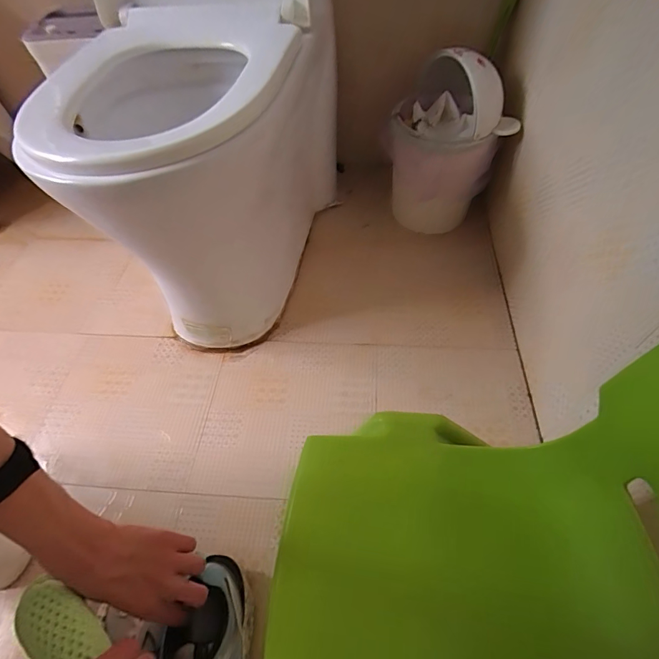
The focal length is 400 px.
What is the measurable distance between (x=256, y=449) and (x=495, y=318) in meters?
0.518

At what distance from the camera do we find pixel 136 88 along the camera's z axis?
2.226 ft

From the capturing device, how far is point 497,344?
29.49 inches

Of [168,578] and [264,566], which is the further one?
[264,566]

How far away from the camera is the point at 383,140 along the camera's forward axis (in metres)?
0.865

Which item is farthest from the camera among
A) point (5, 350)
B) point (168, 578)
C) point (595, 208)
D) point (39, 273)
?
point (39, 273)

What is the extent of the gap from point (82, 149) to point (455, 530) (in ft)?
1.832

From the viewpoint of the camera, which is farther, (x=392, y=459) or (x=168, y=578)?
(x=168, y=578)

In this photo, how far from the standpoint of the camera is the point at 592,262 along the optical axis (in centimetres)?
52.1

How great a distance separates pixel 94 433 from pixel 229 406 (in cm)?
22.9

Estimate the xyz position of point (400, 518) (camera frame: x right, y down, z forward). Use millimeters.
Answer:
(65, 172, 362)

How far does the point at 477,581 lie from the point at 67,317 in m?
0.875

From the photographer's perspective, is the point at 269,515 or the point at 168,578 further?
the point at 269,515

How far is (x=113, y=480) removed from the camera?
0.632m

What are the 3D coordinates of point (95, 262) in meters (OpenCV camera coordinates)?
(-0.528, -0.151, 0.896)

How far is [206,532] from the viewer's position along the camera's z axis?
0.586 metres

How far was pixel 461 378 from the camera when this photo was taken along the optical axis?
70.4 centimetres

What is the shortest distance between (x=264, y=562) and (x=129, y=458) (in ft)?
0.917

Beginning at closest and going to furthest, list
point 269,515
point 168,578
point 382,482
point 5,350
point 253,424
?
point 382,482
point 168,578
point 269,515
point 253,424
point 5,350

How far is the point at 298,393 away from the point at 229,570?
0.288m

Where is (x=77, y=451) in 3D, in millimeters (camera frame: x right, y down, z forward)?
(-418, 202, 659)

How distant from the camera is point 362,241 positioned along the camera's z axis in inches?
37.16

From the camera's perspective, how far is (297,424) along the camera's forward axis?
0.672 m
